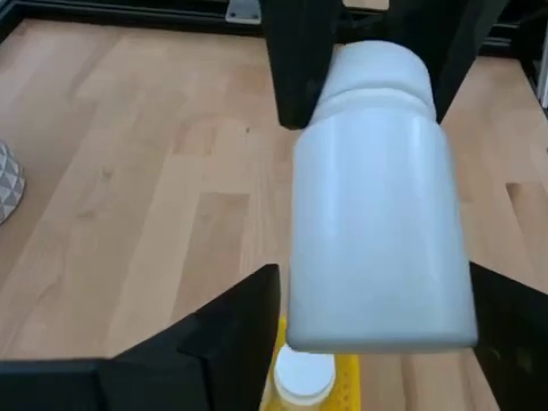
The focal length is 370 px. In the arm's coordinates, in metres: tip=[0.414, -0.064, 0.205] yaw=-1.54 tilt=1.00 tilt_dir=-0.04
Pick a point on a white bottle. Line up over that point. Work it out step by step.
White bottle: pixel (381, 289)
Where the gripper would land: (364, 273)
Gap right in the image ≈ -0.006 m (measured parallel to the ground, though from here the point appears right of the landing spot)
Gap up in the image ≈ -0.023 m
Image right, in the arm's axes = (cos(yaw), sin(yaw)) = (cos(-1.54), sin(-1.54)) = (0.031, -1.000)
Image up, in the arm's axes = (-sin(yaw), cos(yaw)) = (1.000, 0.031)
Move = gap right × image right + gap up × image up = -0.006 × (0.031, -1.000) + (-0.023) × (1.000, 0.031) = (-0.023, 0.005) m
Target = tip + move = (0.414, -0.064) + (-0.023, 0.005) = (0.391, -0.059) m
Length of the move = √((-0.023)² + 0.005²) = 0.024 m
Already lined up (within 0.02 m)? 0.024 ≥ 0.02, so no
